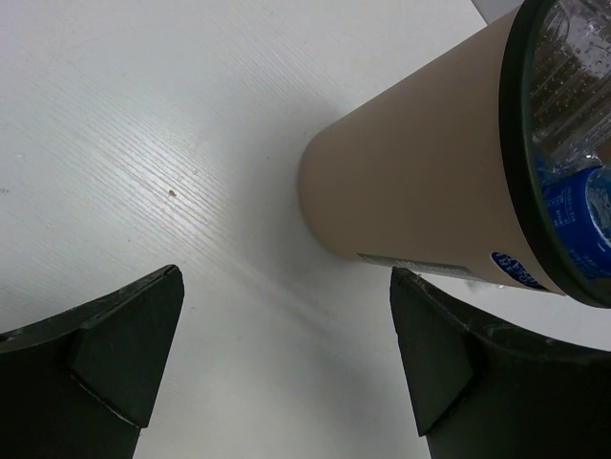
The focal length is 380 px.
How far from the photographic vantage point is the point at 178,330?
12.95 inches

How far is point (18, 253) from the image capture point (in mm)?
276

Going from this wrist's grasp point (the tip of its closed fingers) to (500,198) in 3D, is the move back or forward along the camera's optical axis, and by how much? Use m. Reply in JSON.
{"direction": "forward", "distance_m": 0.033}

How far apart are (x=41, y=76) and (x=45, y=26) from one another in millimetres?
39

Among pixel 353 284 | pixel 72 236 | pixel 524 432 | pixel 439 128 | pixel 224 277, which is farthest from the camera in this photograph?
pixel 353 284

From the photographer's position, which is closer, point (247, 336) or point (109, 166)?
point (109, 166)

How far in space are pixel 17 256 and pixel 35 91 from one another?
0.126m

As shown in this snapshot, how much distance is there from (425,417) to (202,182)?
0.284m

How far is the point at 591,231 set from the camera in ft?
0.718

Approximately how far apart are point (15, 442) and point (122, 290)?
52 millimetres

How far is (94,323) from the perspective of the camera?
8.7 cm

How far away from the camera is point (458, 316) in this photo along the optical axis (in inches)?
3.61

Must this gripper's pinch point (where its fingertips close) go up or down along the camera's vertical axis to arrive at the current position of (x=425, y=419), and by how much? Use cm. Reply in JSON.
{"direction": "down", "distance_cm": 3.7}

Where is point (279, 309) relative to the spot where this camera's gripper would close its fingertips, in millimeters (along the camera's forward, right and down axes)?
(227, -14, 60)

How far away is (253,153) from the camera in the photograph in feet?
1.204

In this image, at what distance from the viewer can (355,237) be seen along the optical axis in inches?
12.81

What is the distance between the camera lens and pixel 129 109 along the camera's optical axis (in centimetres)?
31.4

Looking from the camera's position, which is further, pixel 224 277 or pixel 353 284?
pixel 353 284

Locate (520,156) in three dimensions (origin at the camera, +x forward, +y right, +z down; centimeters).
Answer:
(16.9, 10.1, -3.5)

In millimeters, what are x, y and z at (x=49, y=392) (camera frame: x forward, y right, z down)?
(71, -48, 31)

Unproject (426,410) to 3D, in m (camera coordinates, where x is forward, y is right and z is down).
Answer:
(0.107, 0.037, 0.051)

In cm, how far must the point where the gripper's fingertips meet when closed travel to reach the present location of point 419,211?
12.4

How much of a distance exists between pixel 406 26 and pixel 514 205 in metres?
0.386

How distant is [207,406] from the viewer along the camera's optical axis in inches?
13.38

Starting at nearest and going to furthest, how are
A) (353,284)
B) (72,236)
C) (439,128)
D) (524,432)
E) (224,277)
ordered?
(524,432)
(439,128)
(72,236)
(224,277)
(353,284)

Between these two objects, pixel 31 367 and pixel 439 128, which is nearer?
pixel 31 367

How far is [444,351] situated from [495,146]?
0.125 m
